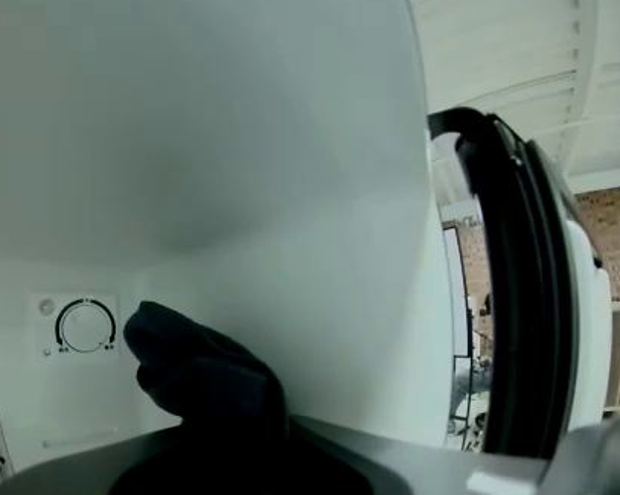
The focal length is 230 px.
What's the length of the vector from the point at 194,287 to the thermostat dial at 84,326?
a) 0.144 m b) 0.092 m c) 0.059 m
b
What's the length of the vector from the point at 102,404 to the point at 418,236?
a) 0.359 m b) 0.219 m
b
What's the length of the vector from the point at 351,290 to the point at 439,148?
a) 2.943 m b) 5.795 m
a
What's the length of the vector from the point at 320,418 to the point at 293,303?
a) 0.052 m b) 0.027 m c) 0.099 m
a
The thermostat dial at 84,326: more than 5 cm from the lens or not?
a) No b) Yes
b
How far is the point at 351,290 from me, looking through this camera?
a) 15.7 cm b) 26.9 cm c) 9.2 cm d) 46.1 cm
c
